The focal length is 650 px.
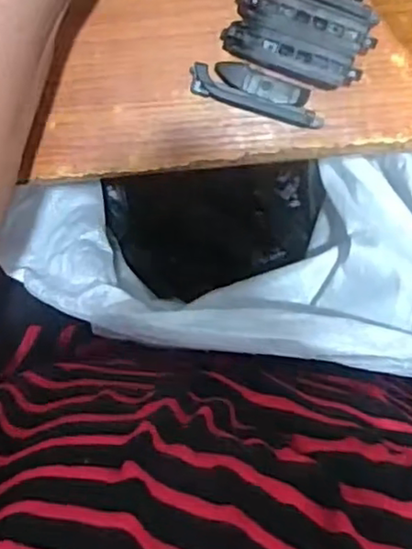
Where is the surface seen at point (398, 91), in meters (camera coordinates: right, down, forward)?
(0.106, -0.101, 0.359)

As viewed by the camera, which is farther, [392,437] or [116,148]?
[116,148]

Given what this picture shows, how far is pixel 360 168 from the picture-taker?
0.424m

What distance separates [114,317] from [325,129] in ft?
0.526

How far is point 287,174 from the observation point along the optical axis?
55.1cm

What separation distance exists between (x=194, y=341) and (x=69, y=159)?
0.127 meters

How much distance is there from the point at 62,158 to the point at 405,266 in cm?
20.6

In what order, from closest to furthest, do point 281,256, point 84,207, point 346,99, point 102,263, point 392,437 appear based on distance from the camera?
point 392,437 < point 346,99 < point 102,263 < point 84,207 < point 281,256

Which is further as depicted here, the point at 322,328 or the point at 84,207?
the point at 84,207

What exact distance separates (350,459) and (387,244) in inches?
5.55

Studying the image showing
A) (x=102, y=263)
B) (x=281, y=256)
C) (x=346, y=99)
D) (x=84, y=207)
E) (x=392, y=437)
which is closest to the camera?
(x=392, y=437)

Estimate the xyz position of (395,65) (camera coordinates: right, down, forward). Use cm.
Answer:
(10.4, -11.5, 35.6)

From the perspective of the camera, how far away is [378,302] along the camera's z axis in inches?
15.57

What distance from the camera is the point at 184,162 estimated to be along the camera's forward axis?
0.368m

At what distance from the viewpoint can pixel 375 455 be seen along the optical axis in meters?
0.300

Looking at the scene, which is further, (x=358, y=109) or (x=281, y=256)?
(x=281, y=256)

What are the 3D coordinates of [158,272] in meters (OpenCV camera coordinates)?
(-0.037, -0.002, 0.496)

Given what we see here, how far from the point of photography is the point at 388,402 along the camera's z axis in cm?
38.3

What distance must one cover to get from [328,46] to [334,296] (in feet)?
0.516

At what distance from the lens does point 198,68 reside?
13.74 inches

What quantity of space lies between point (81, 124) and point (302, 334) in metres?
0.172

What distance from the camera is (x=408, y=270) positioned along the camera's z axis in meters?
0.382

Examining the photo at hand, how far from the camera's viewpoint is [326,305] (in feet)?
1.405
